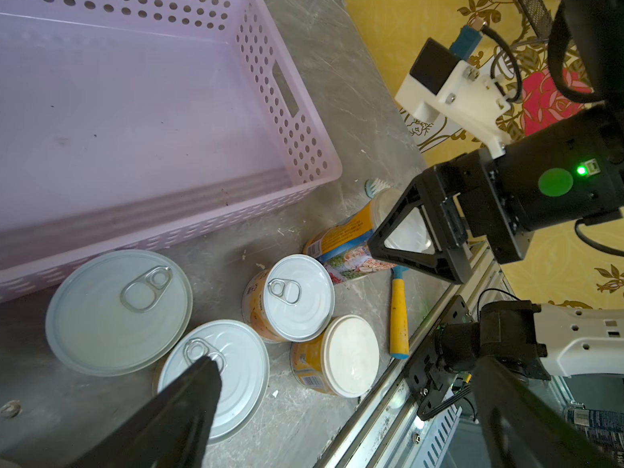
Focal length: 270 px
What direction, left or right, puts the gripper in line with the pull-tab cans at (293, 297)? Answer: left
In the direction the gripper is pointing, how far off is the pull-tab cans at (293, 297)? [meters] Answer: 0.131
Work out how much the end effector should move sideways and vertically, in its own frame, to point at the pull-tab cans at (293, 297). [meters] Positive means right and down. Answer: -0.045, 0.085
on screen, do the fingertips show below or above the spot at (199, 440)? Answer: above
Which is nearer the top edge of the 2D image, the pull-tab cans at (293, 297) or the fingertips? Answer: the pull-tab cans at (293, 297)
